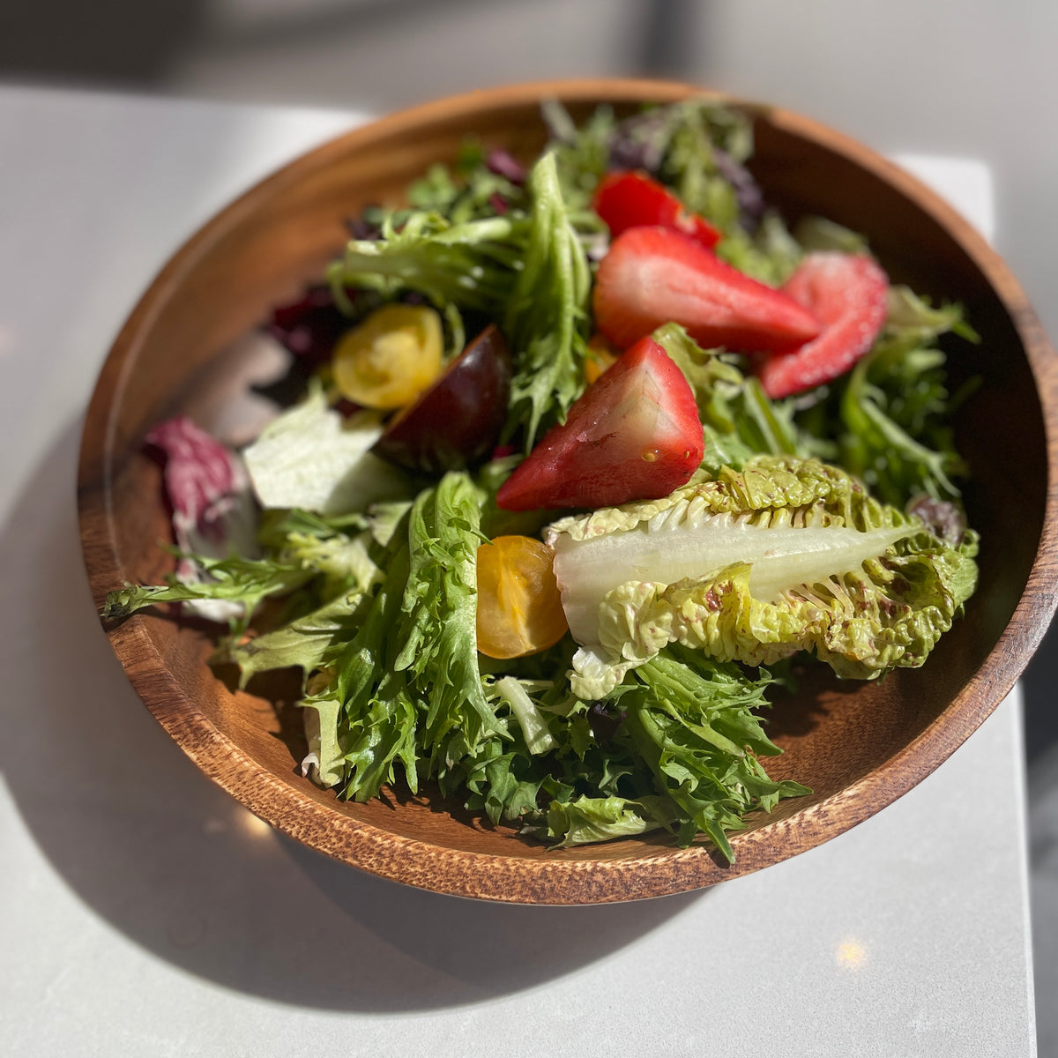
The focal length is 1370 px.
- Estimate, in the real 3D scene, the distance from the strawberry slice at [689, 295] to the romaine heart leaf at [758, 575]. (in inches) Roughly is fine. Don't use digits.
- Three inches
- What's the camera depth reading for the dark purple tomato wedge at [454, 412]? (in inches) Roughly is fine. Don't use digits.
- Eleven inches
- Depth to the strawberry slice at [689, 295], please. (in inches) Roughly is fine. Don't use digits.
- Twelve inches
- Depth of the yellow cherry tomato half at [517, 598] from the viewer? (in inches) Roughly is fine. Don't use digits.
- Eleven inches
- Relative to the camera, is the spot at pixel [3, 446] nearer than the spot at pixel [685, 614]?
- No
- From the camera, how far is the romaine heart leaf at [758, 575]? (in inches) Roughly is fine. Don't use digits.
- Ten inches
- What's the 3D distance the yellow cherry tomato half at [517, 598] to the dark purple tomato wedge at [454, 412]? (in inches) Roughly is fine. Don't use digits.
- Two inches
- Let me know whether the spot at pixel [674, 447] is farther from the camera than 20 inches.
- No
